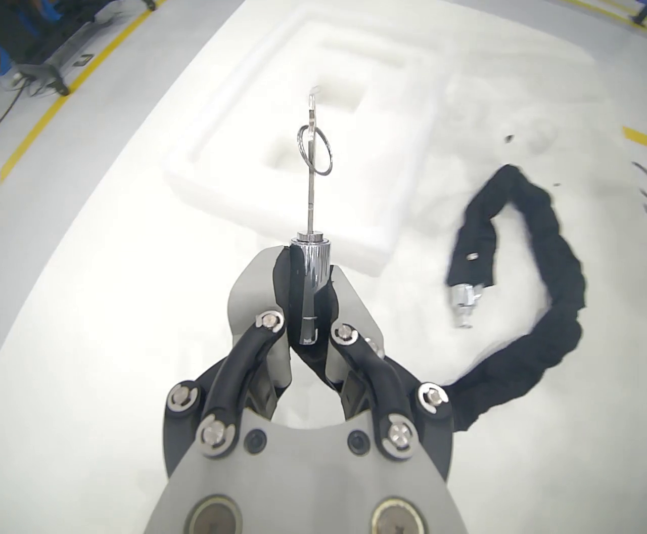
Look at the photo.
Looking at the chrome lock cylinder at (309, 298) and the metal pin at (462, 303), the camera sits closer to the chrome lock cylinder.
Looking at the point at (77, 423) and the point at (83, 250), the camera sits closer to the point at (77, 423).
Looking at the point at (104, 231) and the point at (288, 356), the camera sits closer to the point at (288, 356).
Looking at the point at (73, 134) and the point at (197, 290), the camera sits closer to the point at (197, 290).
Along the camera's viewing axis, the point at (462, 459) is sixteen centimetres out.
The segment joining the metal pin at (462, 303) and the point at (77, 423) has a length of thirty-one centimetres.
